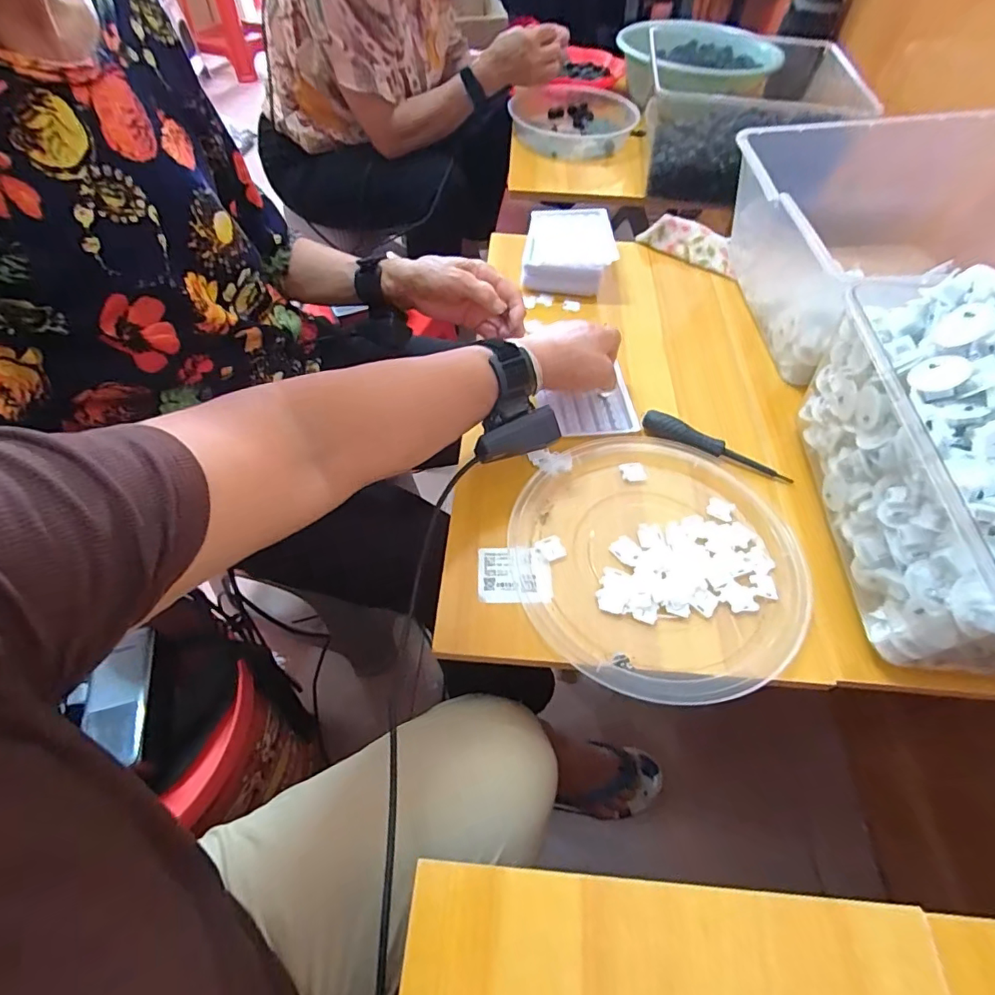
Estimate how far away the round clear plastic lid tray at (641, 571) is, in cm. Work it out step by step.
Opposite edges: (508, 544), (800, 546)
Physical size ~ 24.2 cm
Size in the image = sqrt((800 - 508)**2 + (546 - 544)**2) = 292 px
Focal length ~ 520 px
Distance from the camera = focal length * physical size / size in the image = 520 * 24.2 / 292 = 43.1 cm
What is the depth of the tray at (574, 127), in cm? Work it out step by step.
Opposite edges: (509, 114), (640, 114)
Physical size ~ 23.3 cm
Size in the image = 640 - 509 = 131 px
Distance from the camera = focal length * physical size / size in the image = 520 * 23.3 / 131 = 92.5 cm
